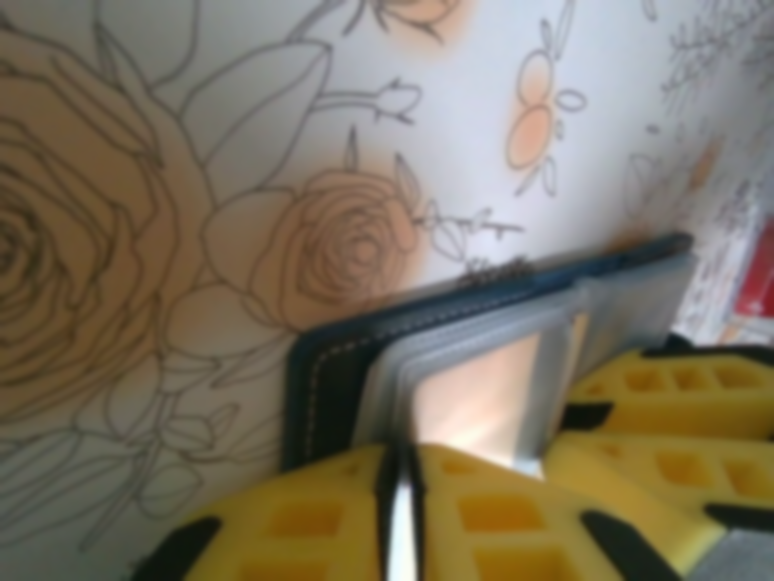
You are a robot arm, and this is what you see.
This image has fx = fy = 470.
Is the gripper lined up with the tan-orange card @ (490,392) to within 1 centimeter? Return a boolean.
false
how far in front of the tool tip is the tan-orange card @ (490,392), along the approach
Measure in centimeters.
~1.0 centimeters
